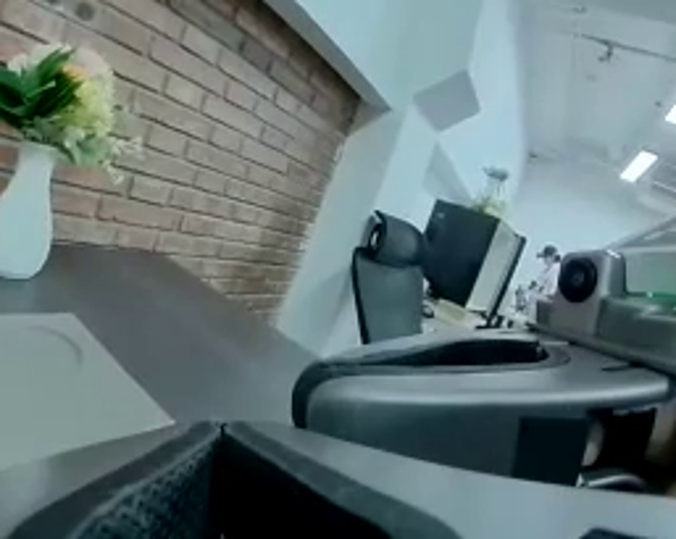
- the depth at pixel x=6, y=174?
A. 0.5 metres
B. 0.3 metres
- A.
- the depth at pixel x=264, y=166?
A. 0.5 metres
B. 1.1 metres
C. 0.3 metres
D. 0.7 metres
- B.
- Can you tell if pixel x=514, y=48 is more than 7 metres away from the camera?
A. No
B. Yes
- A.
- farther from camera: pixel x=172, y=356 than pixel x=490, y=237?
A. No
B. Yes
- A.
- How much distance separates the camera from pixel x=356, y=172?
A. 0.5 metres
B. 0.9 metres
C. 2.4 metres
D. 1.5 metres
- D.
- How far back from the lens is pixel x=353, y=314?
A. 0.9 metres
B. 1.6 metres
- B.
